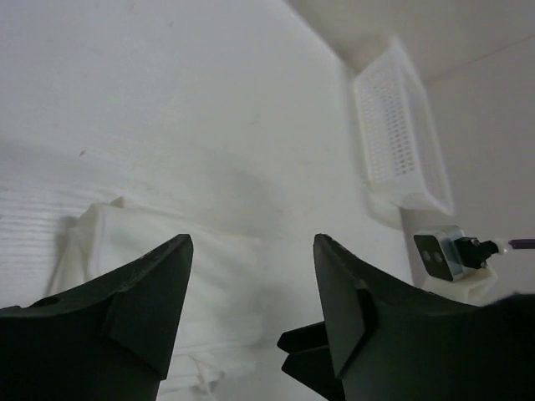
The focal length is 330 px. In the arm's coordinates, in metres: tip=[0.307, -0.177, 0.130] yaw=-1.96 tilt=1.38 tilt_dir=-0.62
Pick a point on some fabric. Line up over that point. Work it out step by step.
Fabric: at (118, 231)
Where the gripper would land: (117, 273)
Error right in the picture ~ -0.015 m
Error up in the picture ~ 0.022 m
Picture right, in the arm's axes = (cos(yaw), sin(yaw)) = (cos(-1.96), sin(-1.96)) = (-0.379, -0.925)
Picture up, in the arm's axes = (-sin(yaw), cos(yaw)) = (0.925, -0.379)
Move = error right * picture right + error up * picture up = -0.015 * (-0.379, -0.925) + 0.022 * (0.925, -0.379) = (0.026, 0.006) m
Goal = tip + move = (0.307, -0.177) + (0.026, 0.006) = (0.333, -0.171) m
Length of the move = sqrt(0.026**2 + 0.006**2) = 0.027 m
Already lined up (within 0.02 m)? 0.027 >= 0.02, so no
